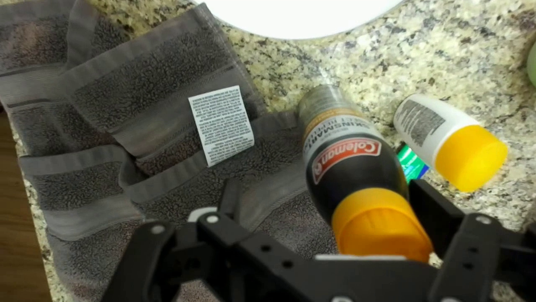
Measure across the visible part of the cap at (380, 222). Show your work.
True span ≈ 3.5 cm
Edges: (332, 217), (422, 227)
Span in the image = √((422 - 332)² + (227 - 217)²) = 91 px
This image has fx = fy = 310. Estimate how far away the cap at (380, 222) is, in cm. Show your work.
Depth = focal length × true span / span in the image = 310 × 3.5 / 91 = 11.9 cm
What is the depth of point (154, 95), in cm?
26.2
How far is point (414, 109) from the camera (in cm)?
25.5
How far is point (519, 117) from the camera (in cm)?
28.2
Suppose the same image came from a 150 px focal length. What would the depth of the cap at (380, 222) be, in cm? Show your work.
Depth = focal length × true span / span in the image = 150 × 3.5 / 91 = 5.8 cm
